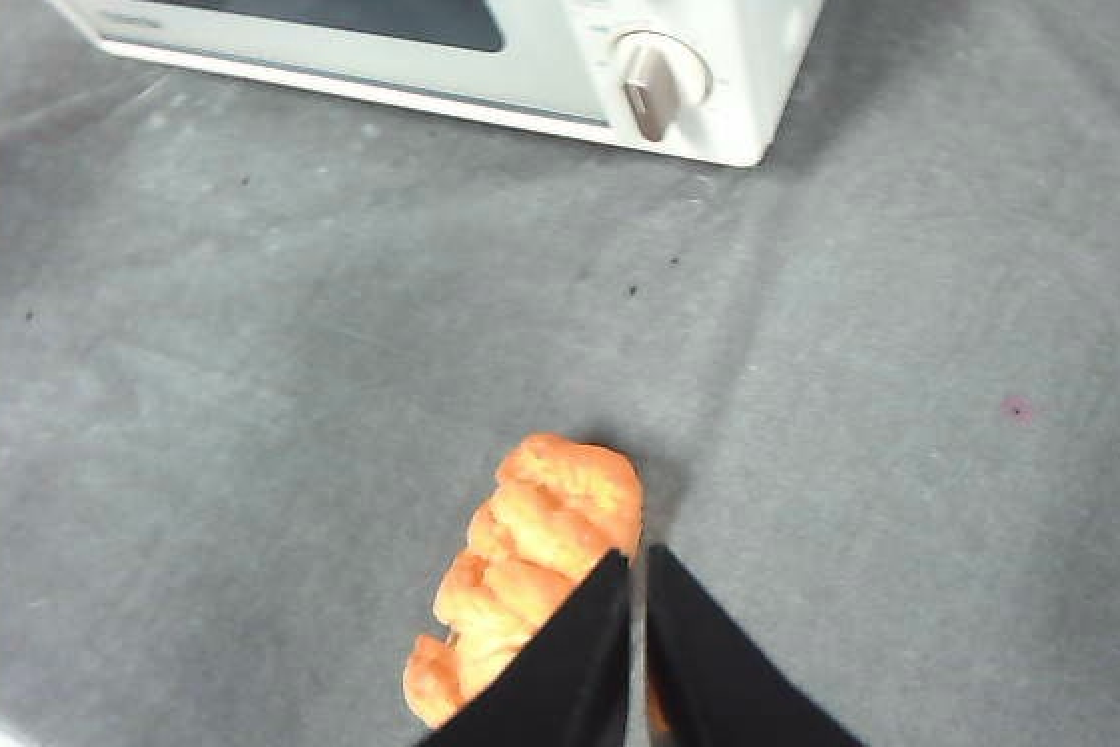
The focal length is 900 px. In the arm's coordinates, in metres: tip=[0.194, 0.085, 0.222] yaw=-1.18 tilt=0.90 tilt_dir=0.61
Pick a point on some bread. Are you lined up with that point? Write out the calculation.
Bread: at (522, 566)
Going straight down, the gripper lands at: (791, 744)
Offset right in the picture ~ -0.081 m
Offset up in the picture ~ 0.052 m
Picture right, in the arm's axes = (cos(yaw), sin(yaw)) = (cos(-1.18), sin(-1.18)) = (0.381, -0.925)
Picture up, in the arm's axes = (-sin(yaw), cos(yaw)) = (0.925, 0.381)
Move = offset right * picture right + offset up * picture up = -0.081 * (0.381, -0.925) + 0.052 * (0.925, 0.381) = (0.017, 0.095) m
New position = tip + move = (0.194, 0.085) + (0.017, 0.095) = (0.211, 0.180) m
Distance to move = sqrt(0.017**2 + 0.095**2) = 0.097 m
Lined up (within 0.02 m)? 0.097 >= 0.02, so no
